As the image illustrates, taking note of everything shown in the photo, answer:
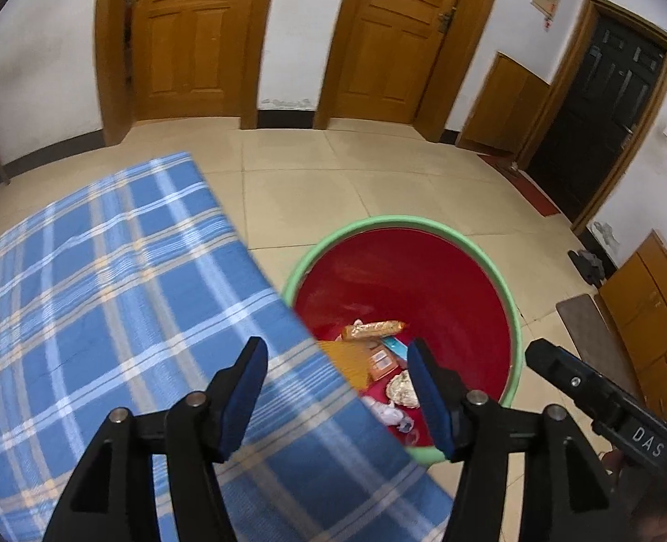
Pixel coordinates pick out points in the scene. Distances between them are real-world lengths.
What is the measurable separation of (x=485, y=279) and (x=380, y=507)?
0.257 metres

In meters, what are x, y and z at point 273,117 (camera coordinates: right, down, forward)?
(-0.362, -0.905, 1.491)

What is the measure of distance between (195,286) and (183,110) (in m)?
1.882

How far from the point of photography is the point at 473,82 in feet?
5.046

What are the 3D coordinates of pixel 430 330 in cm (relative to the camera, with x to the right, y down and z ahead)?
(14.5, 8.9, 40.5)

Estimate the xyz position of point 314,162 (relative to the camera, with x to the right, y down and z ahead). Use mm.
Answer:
(-96, -550, 1371)

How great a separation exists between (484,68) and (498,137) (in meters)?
0.699

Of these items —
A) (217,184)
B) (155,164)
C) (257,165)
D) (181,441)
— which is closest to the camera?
(181,441)

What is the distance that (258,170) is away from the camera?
48.92 inches

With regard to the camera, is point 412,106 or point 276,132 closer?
point 276,132

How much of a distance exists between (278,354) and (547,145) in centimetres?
284.1

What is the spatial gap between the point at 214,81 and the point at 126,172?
162.0 cm

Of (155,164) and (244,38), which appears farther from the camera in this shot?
(244,38)

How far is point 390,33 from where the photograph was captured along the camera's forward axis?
136.7 cm

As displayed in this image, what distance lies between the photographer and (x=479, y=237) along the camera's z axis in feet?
4.123

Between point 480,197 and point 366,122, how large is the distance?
38.29 inches

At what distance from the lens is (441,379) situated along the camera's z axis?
8.5 cm

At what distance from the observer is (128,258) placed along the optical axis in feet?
0.635

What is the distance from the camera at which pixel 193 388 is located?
0.148 m

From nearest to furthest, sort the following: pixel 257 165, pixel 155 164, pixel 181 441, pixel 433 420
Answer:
pixel 181 441 → pixel 433 420 → pixel 155 164 → pixel 257 165

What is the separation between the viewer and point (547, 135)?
5.957 feet

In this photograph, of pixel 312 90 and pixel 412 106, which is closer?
pixel 312 90

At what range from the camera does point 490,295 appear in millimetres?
288
